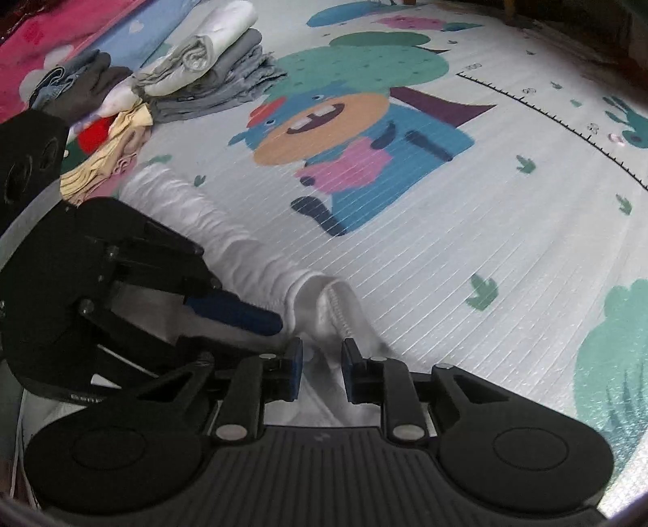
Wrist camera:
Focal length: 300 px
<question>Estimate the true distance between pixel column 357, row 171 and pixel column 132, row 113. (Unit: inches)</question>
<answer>17.6 inches.</answer>
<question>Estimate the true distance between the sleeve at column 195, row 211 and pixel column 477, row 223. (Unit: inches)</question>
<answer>9.4 inches.</answer>
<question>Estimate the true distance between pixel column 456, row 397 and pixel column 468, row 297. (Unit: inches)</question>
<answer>5.1 inches.</answer>
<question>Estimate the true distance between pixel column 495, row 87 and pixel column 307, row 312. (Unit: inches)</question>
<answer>15.3 inches.</answer>
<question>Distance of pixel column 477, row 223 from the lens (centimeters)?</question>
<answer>20.4 centimeters.</answer>
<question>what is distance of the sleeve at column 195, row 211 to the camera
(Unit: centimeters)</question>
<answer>25.4 centimeters.</answer>
